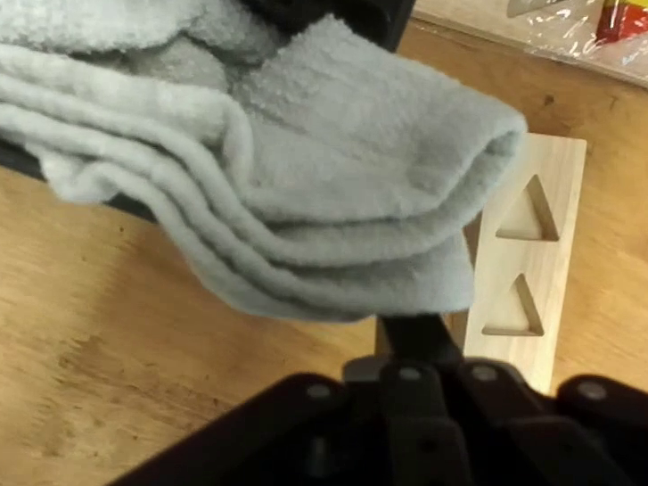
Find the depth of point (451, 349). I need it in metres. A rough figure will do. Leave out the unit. 0.14
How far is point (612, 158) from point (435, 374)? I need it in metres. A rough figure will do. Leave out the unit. 0.26
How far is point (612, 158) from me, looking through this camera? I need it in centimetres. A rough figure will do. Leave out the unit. 35
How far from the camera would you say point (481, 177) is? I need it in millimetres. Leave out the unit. 145
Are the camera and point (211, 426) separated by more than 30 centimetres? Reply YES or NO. NO
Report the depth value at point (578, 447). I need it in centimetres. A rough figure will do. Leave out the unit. 10
